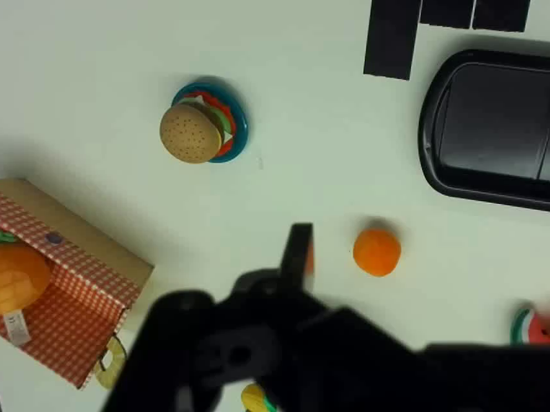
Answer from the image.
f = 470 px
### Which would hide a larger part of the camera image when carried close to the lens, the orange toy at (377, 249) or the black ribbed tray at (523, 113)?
the black ribbed tray

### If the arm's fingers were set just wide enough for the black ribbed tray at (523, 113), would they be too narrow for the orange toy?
no

